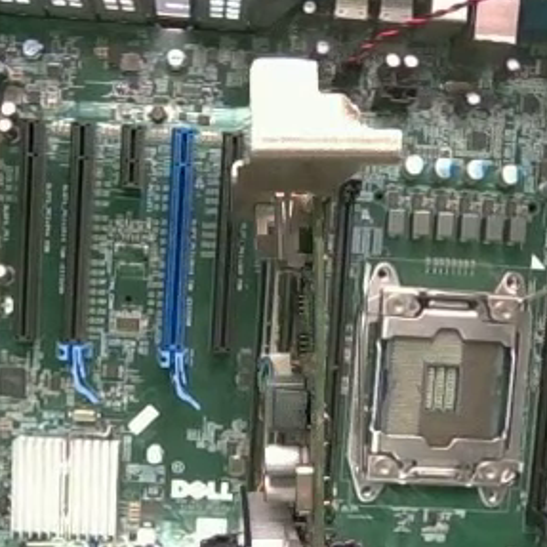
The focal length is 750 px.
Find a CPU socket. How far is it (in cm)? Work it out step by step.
Pixel: (439, 359)
Edges: (433, 485), (444, 291)
Span in the image = sqrt((444 - 433)^2 + (485 - 291)^2) = 194 px
True span ≈ 8.3 cm
Depth = focal length * true span / span in the image = 750 * 8.3 / 194 = 32.1 cm
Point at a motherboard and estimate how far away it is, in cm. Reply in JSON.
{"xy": [82, 263], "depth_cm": 30.4}
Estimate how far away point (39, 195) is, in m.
0.304
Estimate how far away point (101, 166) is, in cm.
30.8
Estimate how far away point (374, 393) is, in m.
0.320
